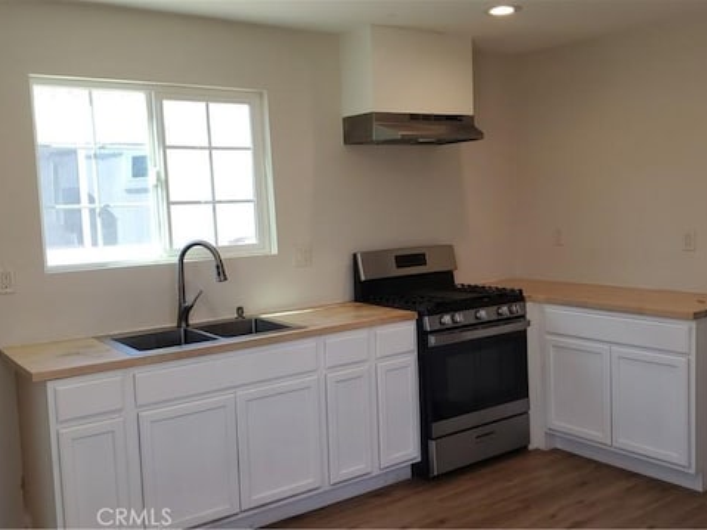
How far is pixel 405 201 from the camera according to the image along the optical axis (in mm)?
4172

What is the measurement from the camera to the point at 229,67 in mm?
3524

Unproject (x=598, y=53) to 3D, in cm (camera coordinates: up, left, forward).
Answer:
(120, -139, 415)

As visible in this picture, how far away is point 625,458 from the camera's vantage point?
3654 mm

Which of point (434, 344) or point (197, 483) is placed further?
point (434, 344)

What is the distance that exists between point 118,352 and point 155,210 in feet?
2.69

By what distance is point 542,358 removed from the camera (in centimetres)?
392

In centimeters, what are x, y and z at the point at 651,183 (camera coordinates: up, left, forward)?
(44, -162, 396)

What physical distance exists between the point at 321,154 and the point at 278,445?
1529mm

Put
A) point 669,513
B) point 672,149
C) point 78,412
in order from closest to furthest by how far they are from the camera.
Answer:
point 78,412 < point 669,513 < point 672,149

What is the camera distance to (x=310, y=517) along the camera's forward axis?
3.25m

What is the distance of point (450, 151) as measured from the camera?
434cm

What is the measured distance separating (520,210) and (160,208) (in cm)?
233

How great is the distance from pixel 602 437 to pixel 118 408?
2349mm

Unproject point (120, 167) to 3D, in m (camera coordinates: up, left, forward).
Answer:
(0.44, 1.06, 3.34)

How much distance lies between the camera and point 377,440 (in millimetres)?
3423

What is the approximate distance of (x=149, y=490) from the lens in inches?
111

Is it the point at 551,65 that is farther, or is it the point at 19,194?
the point at 551,65

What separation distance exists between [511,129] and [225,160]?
1.95 m

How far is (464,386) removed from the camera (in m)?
3.65

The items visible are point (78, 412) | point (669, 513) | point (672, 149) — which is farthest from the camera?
point (672, 149)

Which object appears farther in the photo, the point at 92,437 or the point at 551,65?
the point at 551,65

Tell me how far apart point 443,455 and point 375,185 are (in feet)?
4.87
